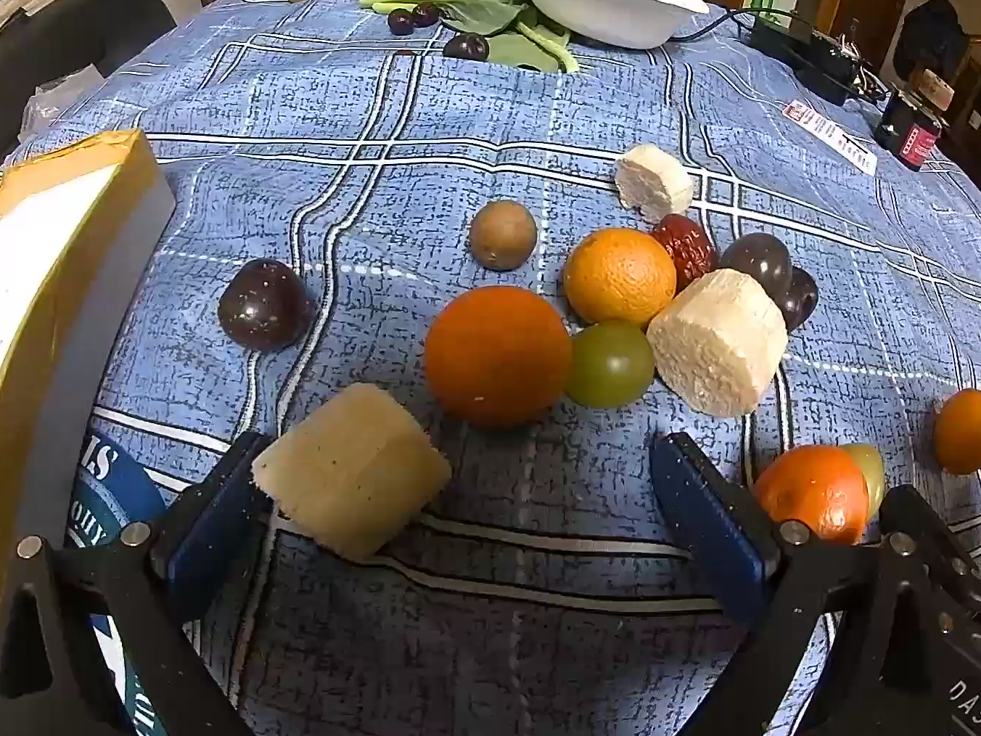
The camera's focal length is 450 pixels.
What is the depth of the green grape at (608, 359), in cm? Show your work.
Real size ~ 2.3 cm
Opposite edges: (608, 322), (608, 409)
Apparent size = 409 - 322 = 87 px
Distance from the camera = focal length * real size / apparent size = 450 * 2.3 / 87 = 11.9 cm
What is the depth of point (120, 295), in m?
0.132
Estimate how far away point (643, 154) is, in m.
0.146
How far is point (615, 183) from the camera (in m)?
0.173
